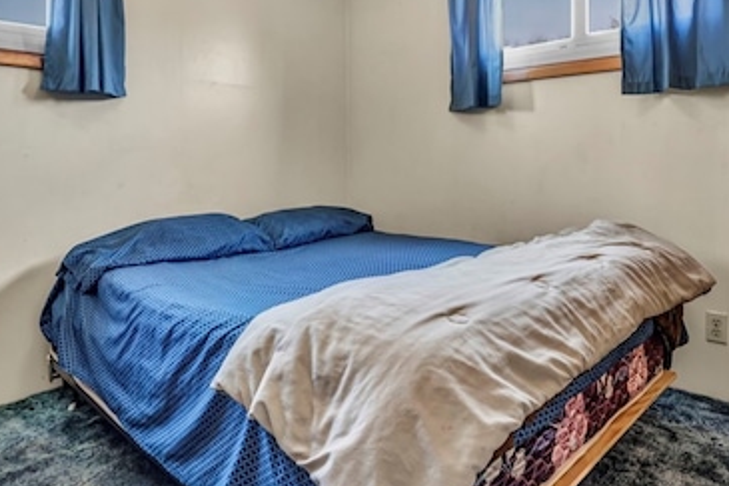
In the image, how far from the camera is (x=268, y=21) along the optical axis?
10.1 ft

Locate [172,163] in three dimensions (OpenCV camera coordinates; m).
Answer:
(-0.98, -0.44, 2.81)

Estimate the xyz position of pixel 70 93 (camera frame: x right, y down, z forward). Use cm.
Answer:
(-131, -69, 244)

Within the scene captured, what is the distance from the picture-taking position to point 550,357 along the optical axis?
116cm

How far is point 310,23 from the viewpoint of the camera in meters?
3.28

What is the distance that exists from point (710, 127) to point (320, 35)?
2.36m

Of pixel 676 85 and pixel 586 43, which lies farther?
pixel 586 43

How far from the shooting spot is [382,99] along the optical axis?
3287 millimetres

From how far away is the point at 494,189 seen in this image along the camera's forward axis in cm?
278

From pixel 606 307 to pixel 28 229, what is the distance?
7.68 feet

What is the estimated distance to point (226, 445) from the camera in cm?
140

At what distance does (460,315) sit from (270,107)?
2344 mm

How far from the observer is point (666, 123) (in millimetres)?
2118

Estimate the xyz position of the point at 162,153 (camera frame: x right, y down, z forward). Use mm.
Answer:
(-1016, -480, 2763)

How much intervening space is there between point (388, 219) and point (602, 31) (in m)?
1.67

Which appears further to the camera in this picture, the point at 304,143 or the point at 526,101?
the point at 304,143

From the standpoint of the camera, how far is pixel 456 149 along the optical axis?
2.93 meters

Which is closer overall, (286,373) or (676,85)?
(286,373)

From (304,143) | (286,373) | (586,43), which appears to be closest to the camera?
(286,373)

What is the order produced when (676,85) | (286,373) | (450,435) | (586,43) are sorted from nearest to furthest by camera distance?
(450,435), (286,373), (676,85), (586,43)

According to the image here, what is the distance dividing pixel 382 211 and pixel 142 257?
1.54 m

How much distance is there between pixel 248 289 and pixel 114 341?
47 cm

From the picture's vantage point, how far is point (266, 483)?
48.9 inches
